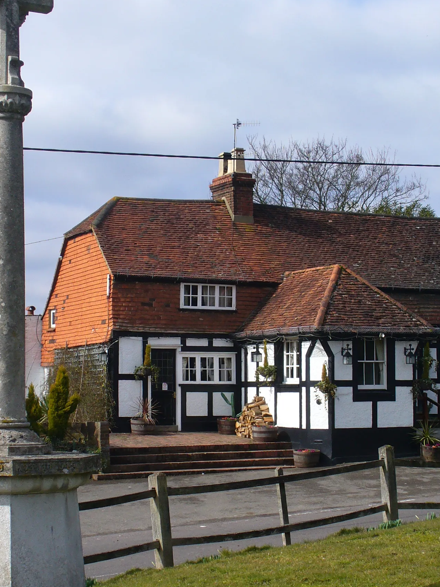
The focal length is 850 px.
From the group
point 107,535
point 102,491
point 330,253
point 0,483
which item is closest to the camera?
point 0,483

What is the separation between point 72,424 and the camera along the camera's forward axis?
2227 cm

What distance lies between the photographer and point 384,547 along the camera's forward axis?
31.1 feet

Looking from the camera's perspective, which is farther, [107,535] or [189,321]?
[189,321]

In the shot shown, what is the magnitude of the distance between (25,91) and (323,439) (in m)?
17.0

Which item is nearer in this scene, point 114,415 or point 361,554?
point 361,554

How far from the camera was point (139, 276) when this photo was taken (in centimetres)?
2621

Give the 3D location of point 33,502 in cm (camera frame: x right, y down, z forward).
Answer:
(-129, 145, 590)

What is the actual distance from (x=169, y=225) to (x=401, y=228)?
31.7 feet

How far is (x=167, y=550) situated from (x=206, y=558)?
81 cm

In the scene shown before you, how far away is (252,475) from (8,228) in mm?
15439

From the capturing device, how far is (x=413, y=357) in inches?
928

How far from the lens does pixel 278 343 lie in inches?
971

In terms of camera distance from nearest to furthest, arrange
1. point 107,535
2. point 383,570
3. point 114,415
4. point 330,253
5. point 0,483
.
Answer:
1. point 0,483
2. point 383,570
3. point 107,535
4. point 114,415
5. point 330,253

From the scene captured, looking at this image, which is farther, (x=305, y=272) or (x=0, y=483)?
(x=305, y=272)

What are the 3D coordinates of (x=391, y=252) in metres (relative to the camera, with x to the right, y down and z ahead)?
(6.33, -1.51, 31.47)

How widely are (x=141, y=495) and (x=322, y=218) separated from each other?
77.4 feet

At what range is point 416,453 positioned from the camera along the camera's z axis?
23289mm

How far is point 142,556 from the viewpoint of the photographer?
11467 millimetres

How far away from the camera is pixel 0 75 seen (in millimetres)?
6872

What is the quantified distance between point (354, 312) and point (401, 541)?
45.3ft

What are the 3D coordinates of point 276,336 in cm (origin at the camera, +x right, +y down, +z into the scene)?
(161, 123, 2446)

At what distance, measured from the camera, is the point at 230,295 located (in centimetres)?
2755
